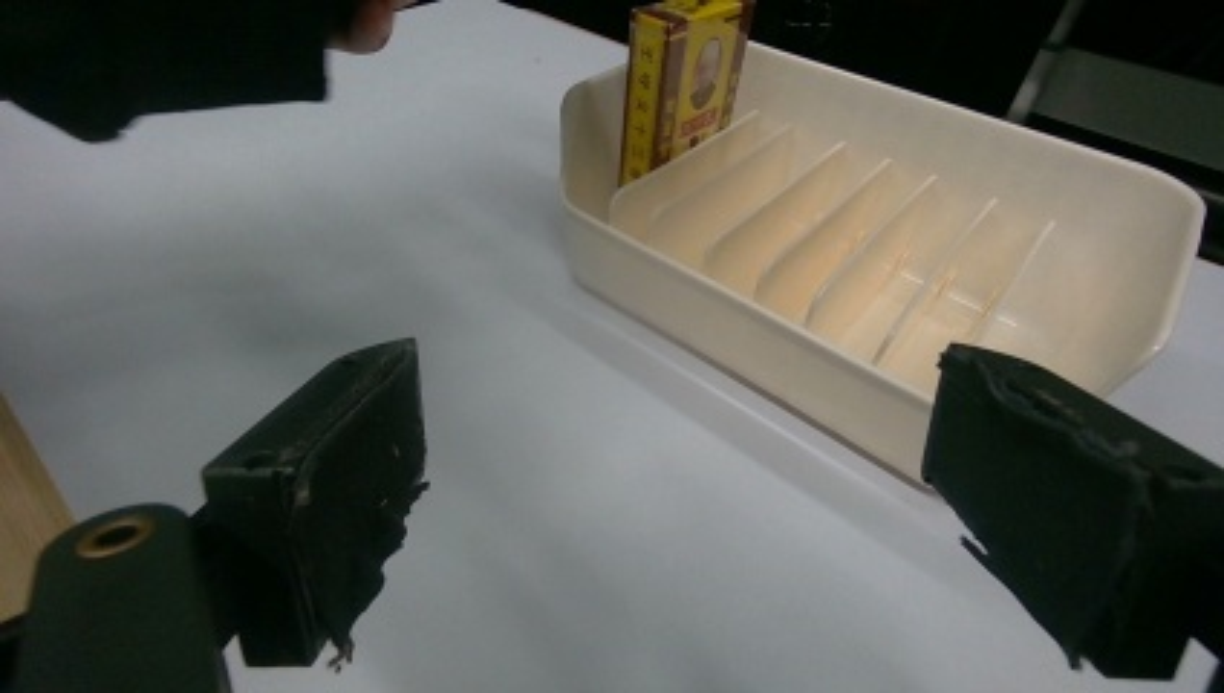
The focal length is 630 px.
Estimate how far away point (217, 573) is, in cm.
6.3
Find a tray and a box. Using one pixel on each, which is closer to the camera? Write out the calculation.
Tray: pixel (752, 324), depth ≈ 24.8 cm
Box: pixel (682, 79), depth ≈ 27.8 cm
Compare the depths: 24.8 < 27.8
Closer to the camera: tray
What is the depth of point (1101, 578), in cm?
6.3
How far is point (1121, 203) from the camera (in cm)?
26.0
